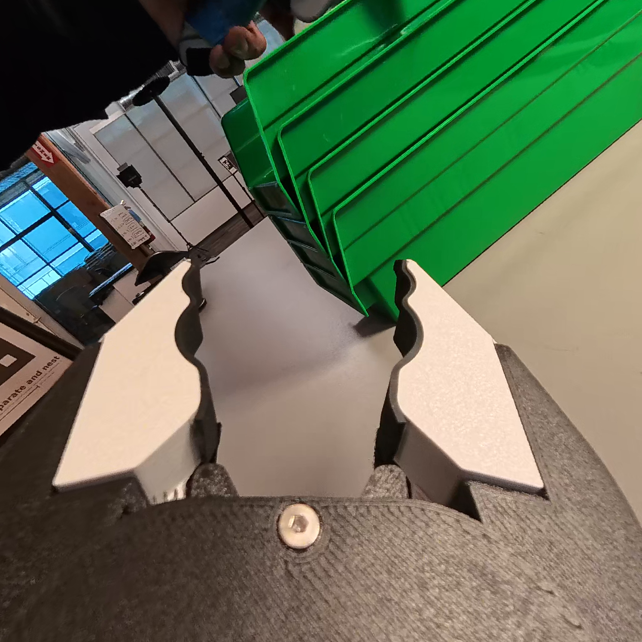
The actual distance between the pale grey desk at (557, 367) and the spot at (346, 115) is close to 6.5 inches.
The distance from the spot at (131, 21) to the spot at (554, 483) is 11.8 inches.
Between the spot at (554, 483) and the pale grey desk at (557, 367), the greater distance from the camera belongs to the pale grey desk at (557, 367).
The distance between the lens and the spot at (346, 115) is 7.1 inches.
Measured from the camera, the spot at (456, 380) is 3.3 inches away.
